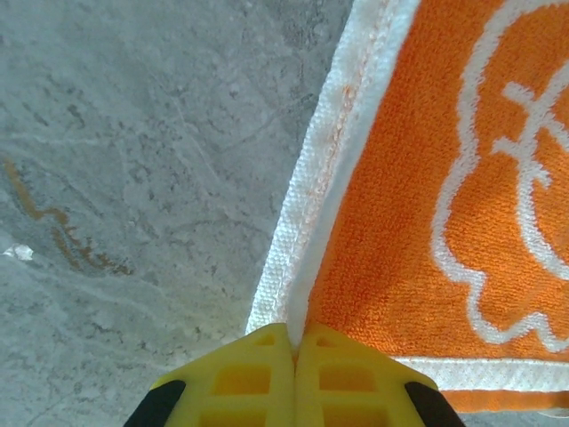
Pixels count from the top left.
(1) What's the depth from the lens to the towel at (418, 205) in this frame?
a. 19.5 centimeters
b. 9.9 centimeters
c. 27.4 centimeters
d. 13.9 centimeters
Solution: b
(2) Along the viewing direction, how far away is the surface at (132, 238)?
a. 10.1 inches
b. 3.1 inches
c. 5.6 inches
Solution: b
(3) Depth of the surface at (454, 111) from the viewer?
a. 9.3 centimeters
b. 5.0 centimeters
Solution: a
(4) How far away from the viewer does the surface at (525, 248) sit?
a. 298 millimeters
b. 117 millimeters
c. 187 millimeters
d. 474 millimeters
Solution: b
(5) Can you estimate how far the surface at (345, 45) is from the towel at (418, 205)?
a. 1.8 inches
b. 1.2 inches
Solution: a
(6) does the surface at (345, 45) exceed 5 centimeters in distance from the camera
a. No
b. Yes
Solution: b
